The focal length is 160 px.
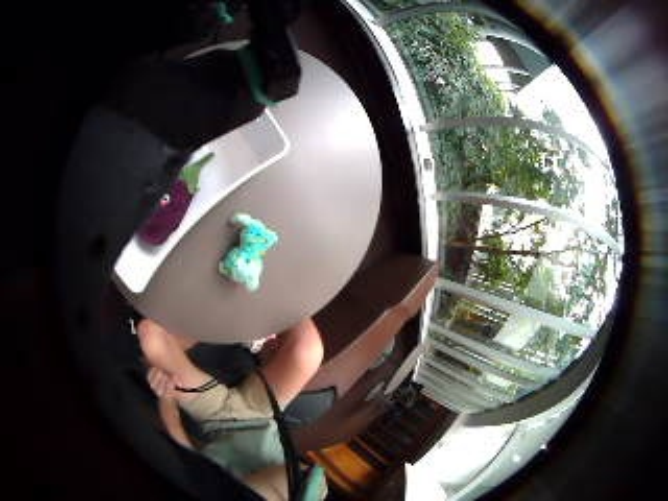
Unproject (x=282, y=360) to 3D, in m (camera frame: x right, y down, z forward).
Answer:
(-0.175, 0.369, 0.397)

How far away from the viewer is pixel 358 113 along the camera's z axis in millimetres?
426

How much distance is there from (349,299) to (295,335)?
692 mm

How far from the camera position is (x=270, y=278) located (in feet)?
1.295

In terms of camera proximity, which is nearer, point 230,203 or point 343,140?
point 230,203

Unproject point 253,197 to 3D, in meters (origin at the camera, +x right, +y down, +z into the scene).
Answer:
(-0.197, -0.102, 0.327)

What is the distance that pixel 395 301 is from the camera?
97.9cm

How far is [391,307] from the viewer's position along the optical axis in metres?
0.944

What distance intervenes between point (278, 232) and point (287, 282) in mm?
147

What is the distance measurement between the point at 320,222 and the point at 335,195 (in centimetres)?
9.3

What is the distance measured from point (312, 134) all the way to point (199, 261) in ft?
1.378

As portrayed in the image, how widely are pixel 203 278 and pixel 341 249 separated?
406 mm

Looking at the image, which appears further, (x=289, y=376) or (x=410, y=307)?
(x=410, y=307)

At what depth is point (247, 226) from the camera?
0.295m

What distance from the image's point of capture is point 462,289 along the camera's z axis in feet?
5.477

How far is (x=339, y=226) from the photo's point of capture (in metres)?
0.496

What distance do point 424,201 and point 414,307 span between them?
0.871 metres

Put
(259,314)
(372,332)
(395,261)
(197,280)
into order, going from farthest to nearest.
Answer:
(395,261), (372,332), (259,314), (197,280)

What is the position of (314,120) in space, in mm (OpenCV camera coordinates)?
(-68, -328, 354)

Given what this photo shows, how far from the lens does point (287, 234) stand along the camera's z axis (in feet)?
1.308

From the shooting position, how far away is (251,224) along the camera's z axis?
295 mm

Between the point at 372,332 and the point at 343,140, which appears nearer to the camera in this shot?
the point at 343,140

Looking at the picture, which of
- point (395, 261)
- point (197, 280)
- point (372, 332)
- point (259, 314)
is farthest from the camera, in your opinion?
point (395, 261)
